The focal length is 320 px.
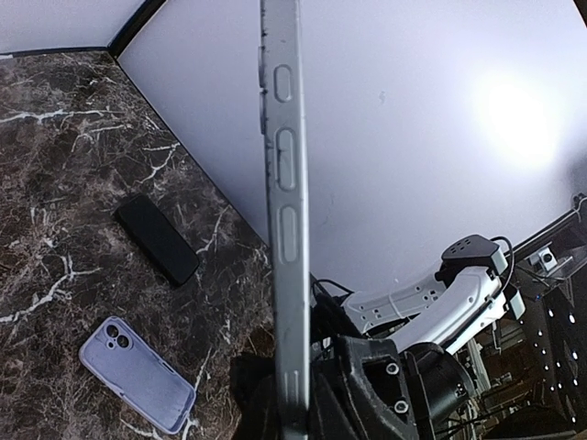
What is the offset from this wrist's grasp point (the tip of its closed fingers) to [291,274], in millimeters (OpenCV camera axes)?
(-1, -43, -29)

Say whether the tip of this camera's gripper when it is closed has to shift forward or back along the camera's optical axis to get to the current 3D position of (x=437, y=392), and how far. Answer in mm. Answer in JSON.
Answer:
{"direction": "forward", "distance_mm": 102}

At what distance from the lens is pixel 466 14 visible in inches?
18.76

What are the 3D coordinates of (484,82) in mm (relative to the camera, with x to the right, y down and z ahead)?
(419, -292, 530)

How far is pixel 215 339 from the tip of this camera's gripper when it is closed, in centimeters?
39.3

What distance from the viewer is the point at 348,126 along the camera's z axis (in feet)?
2.078

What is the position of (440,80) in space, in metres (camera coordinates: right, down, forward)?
(0.319, -0.290, 0.552)

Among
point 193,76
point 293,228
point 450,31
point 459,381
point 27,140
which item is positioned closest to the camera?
point 293,228

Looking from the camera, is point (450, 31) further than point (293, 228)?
Yes

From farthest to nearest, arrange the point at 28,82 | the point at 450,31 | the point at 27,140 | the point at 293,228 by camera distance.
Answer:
the point at 450,31 > the point at 28,82 > the point at 27,140 > the point at 293,228

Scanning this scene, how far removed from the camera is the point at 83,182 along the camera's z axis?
0.386 metres

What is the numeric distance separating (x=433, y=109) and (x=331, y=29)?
266mm

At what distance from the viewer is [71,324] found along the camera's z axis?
0.923ft

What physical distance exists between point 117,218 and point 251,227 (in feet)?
1.318

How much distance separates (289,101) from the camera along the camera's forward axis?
0.187 ft

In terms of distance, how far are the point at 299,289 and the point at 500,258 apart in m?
0.325

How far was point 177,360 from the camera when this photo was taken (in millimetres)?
374

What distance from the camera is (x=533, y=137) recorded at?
54.8cm

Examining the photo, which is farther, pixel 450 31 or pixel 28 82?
pixel 450 31

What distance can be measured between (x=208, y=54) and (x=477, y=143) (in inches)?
24.56

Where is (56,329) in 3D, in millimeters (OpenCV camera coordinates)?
(-247, 117, 263)

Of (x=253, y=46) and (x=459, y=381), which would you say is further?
(x=253, y=46)

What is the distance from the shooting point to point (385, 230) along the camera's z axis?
2.353ft

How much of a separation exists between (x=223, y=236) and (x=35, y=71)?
0.476m

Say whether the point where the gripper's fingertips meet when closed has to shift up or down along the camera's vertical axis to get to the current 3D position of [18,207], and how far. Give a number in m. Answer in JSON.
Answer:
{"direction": "up", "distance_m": 0.070}

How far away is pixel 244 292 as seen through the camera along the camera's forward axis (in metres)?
0.566

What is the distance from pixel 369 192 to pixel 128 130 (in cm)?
51.7
